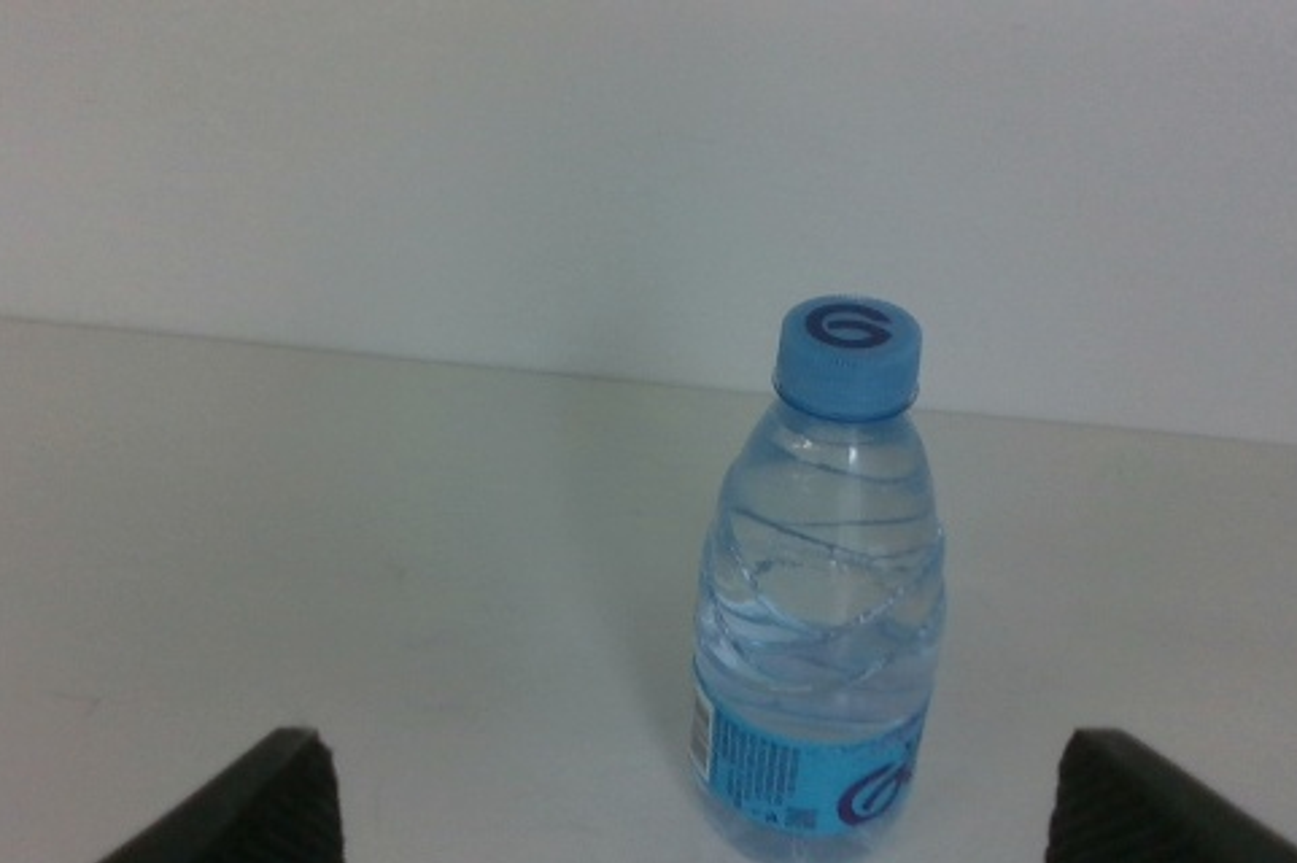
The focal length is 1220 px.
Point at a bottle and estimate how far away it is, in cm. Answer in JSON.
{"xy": [823, 635], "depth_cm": 28.7}
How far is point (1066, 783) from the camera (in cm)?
11.5
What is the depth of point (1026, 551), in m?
0.461
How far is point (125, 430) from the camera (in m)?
0.517
